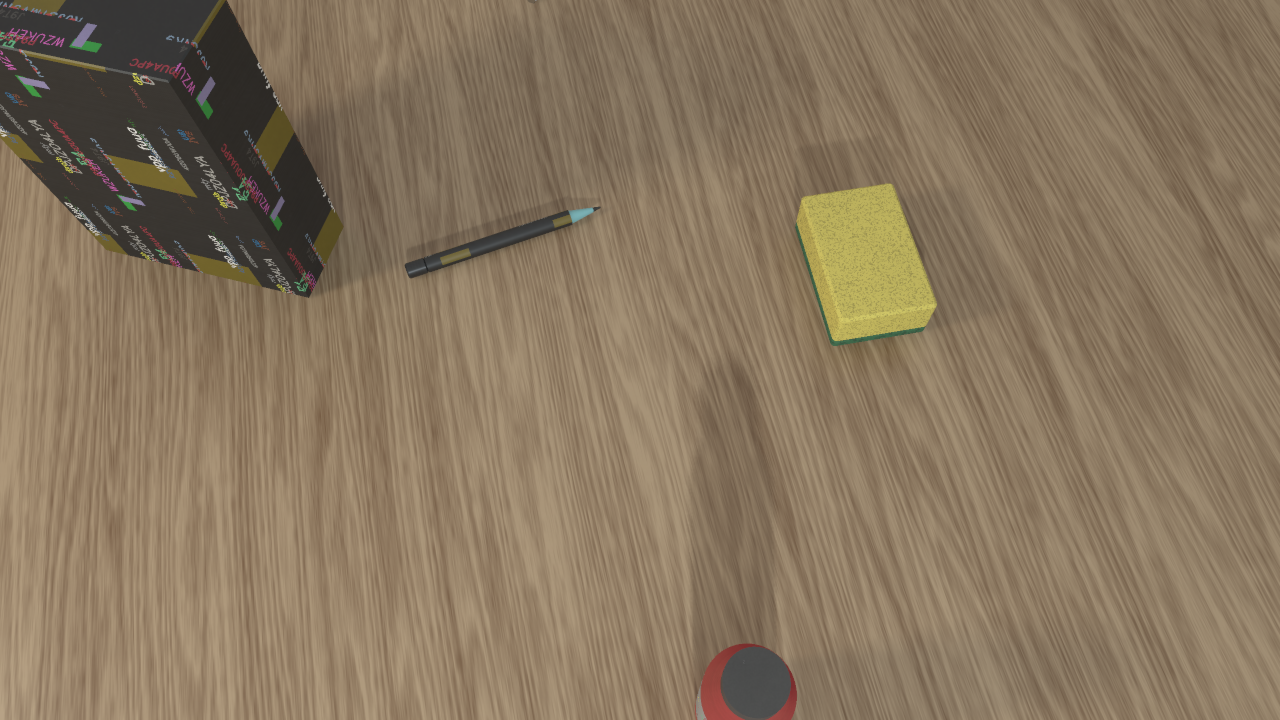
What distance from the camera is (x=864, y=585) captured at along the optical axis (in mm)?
545

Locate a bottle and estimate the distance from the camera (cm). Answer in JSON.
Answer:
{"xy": [746, 686], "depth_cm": 41.1}

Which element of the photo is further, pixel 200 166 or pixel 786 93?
pixel 786 93

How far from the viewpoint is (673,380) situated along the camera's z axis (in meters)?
0.606

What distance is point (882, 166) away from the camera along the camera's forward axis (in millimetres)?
679

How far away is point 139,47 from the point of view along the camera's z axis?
46.2cm

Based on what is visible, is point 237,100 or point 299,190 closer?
point 237,100

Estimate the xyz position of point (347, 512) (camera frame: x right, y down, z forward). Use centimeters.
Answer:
(-17.7, 9.2, 56.9)

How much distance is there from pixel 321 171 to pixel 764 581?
427 mm

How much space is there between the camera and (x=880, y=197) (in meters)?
0.625

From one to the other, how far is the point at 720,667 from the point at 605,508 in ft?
0.505

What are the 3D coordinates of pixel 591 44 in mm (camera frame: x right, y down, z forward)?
(-38, -247, 736)

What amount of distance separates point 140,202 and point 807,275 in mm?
426

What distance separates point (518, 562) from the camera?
554 millimetres

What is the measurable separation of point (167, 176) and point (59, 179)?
95 mm

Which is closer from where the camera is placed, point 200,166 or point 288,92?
point 200,166

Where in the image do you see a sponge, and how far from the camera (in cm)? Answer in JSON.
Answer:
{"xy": [864, 264], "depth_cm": 60.2}

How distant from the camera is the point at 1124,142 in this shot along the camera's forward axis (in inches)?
27.01

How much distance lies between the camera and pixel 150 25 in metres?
0.468
